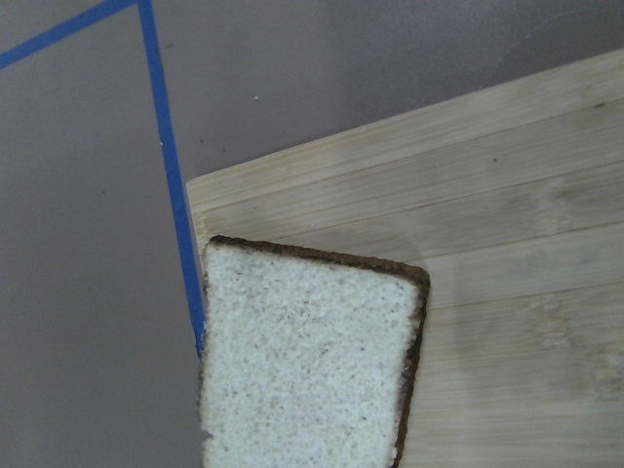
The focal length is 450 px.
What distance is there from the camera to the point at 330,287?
8.10 inches

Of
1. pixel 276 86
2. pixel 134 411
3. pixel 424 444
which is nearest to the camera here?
pixel 424 444

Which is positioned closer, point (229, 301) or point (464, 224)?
point (464, 224)

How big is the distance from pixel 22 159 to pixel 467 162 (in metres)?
0.294

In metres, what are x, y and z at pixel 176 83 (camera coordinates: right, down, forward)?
(-0.079, -0.087, 0.263)

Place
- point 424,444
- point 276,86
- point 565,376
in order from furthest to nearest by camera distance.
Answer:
point 276,86, point 424,444, point 565,376

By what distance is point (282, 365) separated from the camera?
0.708ft

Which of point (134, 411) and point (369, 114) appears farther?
point (134, 411)

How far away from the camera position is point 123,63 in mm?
277

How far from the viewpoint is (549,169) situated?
185mm

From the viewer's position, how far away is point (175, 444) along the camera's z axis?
0.274 meters

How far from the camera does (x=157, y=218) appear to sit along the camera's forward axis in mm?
272

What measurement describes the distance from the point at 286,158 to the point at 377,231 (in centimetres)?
5.9

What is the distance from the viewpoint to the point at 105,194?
28.6 centimetres

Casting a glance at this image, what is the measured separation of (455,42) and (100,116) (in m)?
0.215

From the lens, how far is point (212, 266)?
8.85 inches

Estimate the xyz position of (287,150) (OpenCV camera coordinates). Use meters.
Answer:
(-0.013, -0.041, 0.226)

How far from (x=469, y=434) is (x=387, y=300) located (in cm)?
7.3

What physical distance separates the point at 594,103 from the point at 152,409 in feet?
0.931

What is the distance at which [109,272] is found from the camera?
0.288m

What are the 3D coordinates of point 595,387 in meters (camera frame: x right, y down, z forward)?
(0.117, 0.064, 0.186)

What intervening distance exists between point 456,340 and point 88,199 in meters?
0.239
